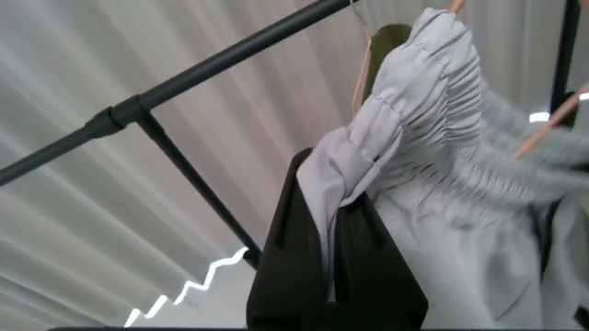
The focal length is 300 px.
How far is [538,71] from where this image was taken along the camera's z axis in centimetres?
131.4

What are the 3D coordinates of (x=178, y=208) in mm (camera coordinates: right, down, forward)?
(-490, 177, 1301)

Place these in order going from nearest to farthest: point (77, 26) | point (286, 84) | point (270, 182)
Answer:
point (77, 26), point (286, 84), point (270, 182)

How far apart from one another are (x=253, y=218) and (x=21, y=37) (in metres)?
1.052

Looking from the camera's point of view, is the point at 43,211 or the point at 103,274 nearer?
the point at 43,211

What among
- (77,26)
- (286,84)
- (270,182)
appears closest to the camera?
(77,26)

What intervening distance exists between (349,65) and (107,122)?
90.6cm

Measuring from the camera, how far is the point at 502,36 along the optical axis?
117.7 centimetres

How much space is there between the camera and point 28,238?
3.789 ft

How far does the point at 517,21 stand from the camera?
1.149 meters

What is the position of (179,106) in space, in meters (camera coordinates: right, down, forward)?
(-0.396, -0.221, 1.060)

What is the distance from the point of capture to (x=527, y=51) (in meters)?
1.236

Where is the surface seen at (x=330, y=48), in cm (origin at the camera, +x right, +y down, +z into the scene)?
(14.7, -43.1, 106.3)

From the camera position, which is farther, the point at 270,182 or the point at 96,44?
the point at 270,182

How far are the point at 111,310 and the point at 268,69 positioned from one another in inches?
57.18

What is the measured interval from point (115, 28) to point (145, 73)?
0.140m

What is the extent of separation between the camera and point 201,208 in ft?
4.364

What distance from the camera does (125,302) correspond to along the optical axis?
152.0 centimetres

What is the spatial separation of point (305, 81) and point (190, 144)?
0.508 m

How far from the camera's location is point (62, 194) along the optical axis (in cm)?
109.7

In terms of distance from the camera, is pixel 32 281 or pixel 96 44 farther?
pixel 32 281

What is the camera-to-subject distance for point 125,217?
123.6cm

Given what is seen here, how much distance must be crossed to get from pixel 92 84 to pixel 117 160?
0.303 m
